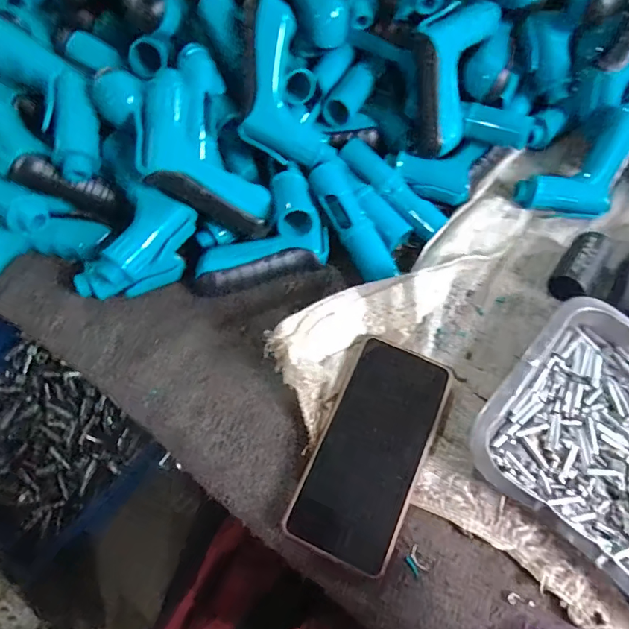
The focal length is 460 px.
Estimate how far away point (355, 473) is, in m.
0.336
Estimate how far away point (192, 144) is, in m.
0.355
